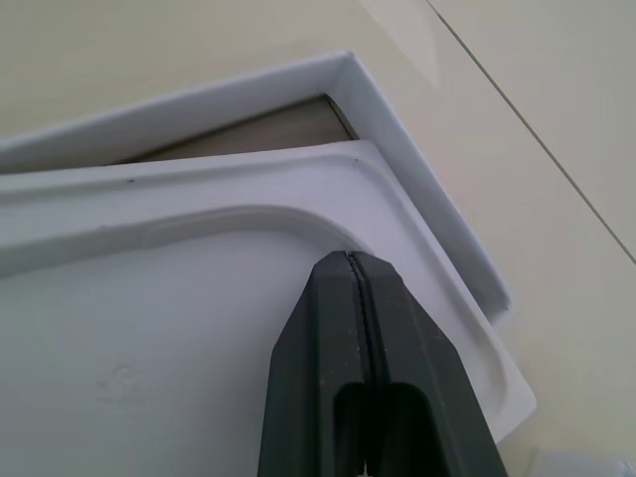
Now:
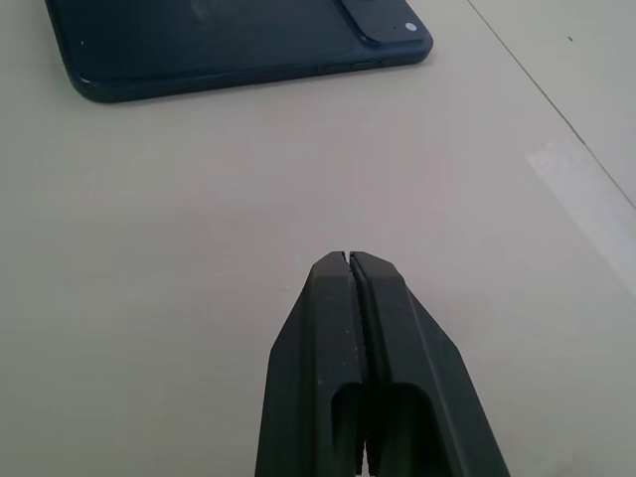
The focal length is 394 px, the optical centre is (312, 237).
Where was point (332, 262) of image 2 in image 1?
on the gripper
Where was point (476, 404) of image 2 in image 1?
on the gripper
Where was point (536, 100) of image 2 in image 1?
out of view
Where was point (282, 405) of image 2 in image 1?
on the gripper
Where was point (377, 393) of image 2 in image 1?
on the gripper
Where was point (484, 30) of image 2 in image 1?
out of view
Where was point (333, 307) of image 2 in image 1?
on the gripper
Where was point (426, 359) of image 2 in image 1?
on the gripper
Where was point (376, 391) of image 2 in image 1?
on the gripper
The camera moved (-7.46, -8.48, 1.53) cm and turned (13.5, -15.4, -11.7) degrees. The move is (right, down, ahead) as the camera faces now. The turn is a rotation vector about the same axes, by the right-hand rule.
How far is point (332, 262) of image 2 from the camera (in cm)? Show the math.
In image 1: it moves with the camera, so can't triangulate
Depth ≈ 8.7 cm
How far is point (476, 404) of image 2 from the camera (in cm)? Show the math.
In image 1: it moves with the camera, so can't triangulate
Depth ≈ 5.8 cm
